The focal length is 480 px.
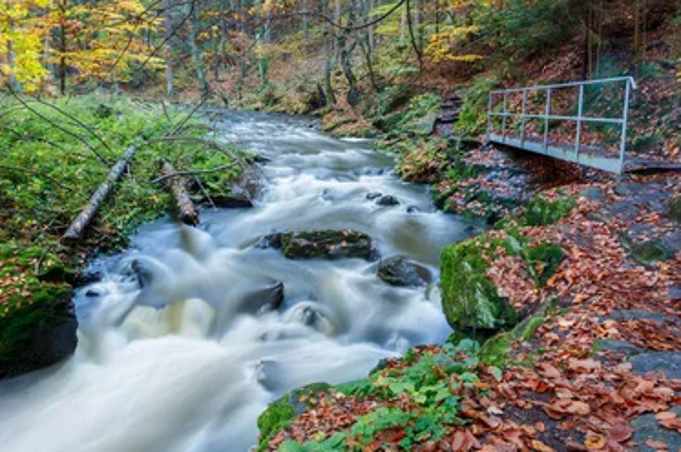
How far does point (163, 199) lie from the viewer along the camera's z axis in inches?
350

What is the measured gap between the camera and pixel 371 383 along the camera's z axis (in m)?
3.63

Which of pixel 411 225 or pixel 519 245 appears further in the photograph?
pixel 411 225

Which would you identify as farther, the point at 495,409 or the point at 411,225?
the point at 411,225

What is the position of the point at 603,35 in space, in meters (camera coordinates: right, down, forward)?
(5.48, -4.06, 10.29)

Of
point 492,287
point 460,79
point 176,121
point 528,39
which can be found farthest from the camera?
point 460,79

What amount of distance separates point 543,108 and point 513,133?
184cm

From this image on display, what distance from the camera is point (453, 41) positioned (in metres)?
14.8

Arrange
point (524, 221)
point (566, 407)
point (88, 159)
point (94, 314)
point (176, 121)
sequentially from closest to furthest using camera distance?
point (566, 407), point (94, 314), point (524, 221), point (88, 159), point (176, 121)

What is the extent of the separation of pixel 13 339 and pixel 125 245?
9.69ft

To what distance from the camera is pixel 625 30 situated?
10250 millimetres

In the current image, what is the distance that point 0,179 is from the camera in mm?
7239

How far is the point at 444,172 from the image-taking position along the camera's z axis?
429 inches

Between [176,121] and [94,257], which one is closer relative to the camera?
[94,257]

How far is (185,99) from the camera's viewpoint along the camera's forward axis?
1052 inches

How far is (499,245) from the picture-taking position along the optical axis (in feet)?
18.2

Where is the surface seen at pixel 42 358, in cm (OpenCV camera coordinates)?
(-324, 142, 508)

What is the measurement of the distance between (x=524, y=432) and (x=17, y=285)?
16.3ft

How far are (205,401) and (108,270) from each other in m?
2.96

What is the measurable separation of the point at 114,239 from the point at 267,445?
5.45m

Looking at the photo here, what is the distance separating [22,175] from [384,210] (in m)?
6.62

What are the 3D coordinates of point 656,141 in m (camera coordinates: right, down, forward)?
(5.06, -1.42, 8.16)

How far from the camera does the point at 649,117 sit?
8.51 m
